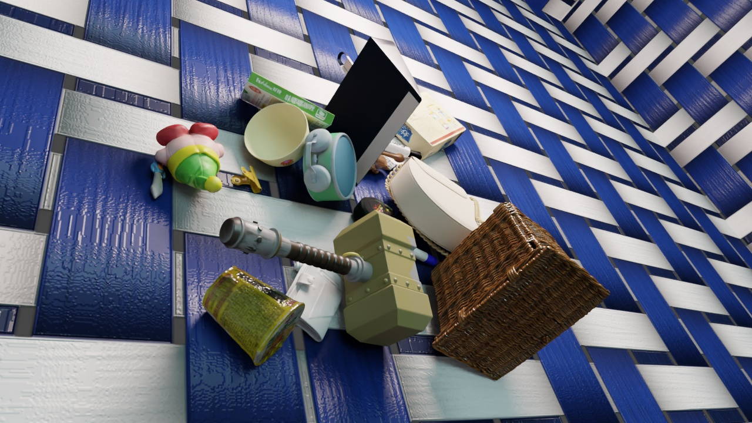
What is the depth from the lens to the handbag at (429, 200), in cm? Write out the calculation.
Opposite edges: (397, 165), (466, 237)
Real span across the line of sight ≈ 19.8 cm
Span in the image = √((466 − 397)² + (237 − 165)²) = 100 px
Focal length ≈ 540 px
Depth = focal length × real span ÷ span in the image = 540 × 19.8 ÷ 100 = 106.9 cm
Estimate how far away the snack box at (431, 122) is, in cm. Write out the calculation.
Opposite edges: (421, 94), (464, 131)
Real span across the line of sight ≈ 14.3 cm
Span in the image = √((464 − 421)² + (131 − 94)²) = 57 px
Depth = focal length × real span ÷ span in the image = 540 × 14.3 ÷ 57 = 135.5 cm
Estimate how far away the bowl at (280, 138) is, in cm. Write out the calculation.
Opposite edges: (244, 133), (308, 133)
Real span across the line of sight ≈ 11.8 cm
Span in the image = 308 − 244 = 64 px
Depth = focal length × real span ÷ span in the image = 540 × 11.8 ÷ 64 = 99.6 cm
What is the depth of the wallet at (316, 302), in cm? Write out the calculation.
Opposite edges: (335, 273), (313, 339)
Real span across the line of sight ≈ 10.5 cm
Span in the image = √((335 − 313)² + (339 − 273)²) = 70 px
Depth = focal length × real span ÷ span in the image = 540 × 10.5 ÷ 70 = 81.0 cm
